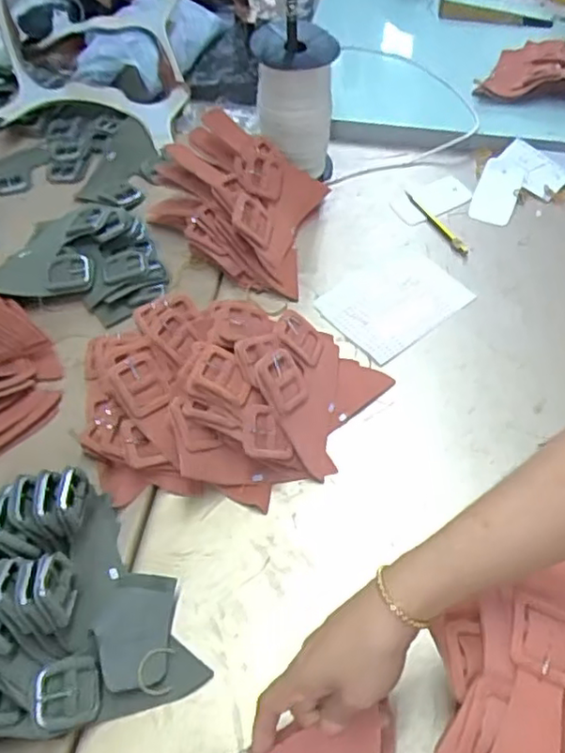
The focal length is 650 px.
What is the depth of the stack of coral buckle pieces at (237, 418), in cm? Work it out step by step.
Opposite edges: (85, 385), (392, 385)
Real span: about 29.0 cm
Span in pixels = 392 - 85 = 307 px
Depth = focal length * real span / span in pixels = 650 * 29.0 / 307 = 61.4 cm
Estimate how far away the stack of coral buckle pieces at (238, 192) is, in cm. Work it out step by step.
Opposite edges: (157, 169), (297, 269)
Real span: about 19.7 cm
Span in pixels = sqrt((297 - 157)^2 + (269 - 169)^2) = 172 px
Depth = focal length * real span / span in pixels = 650 * 19.7 / 172 = 74.4 cm
